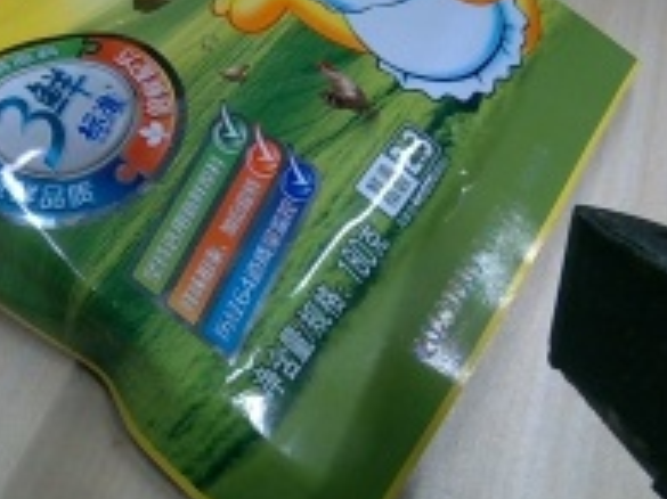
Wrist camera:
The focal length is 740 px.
Operator: Along the viewing direction, how far away is the spot at 121,49?
Robot: Approximately 12.6 centimetres.
Operator: In this picture, how far from the camera is the spot at 429,316?
Robot: It's 12.9 centimetres away.
Operator: Find the depth of the spot at 473,172.
Robot: I'd say 14.2 centimetres.
